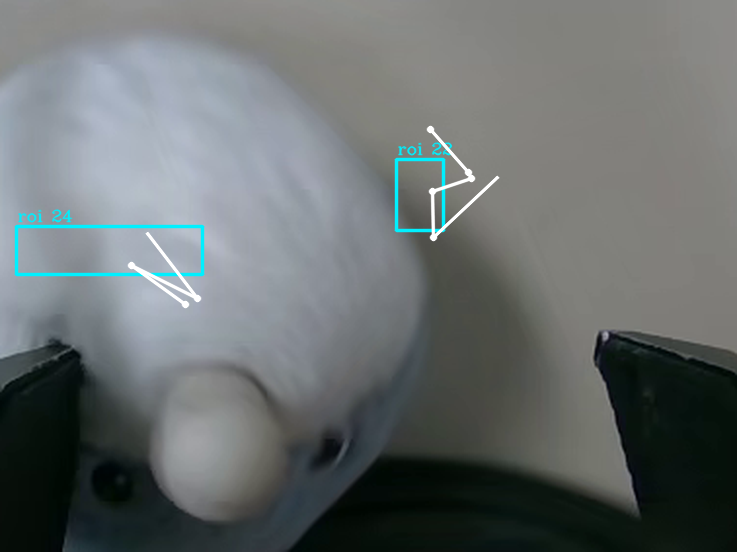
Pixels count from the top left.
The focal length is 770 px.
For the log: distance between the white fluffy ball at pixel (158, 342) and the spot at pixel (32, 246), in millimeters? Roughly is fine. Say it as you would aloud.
Twenty-two millimetres.
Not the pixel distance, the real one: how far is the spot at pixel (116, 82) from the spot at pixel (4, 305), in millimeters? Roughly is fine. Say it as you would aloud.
Thirty-five millimetres.
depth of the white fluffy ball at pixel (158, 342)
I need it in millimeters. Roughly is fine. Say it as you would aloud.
Ninety millimetres.
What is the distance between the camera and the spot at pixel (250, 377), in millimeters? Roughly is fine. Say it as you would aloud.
Ninety-one millimetres.
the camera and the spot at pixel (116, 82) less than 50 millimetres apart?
No.
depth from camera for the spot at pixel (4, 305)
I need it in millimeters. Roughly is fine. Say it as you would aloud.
Ninety-four millimetres.
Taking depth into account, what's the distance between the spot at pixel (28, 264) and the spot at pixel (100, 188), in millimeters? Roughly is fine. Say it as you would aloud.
Fourteen millimetres.
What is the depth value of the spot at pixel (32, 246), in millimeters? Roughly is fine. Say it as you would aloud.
Ninety-five millimetres.
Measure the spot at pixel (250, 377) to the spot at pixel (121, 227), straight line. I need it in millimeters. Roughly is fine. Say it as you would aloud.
Twenty-six millimetres.
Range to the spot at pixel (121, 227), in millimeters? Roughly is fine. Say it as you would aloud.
Ninety-five millimetres.
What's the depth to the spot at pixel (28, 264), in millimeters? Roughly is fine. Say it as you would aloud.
Ninety-five millimetres.
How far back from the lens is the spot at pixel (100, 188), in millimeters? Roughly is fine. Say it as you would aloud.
Ninety-eight millimetres.
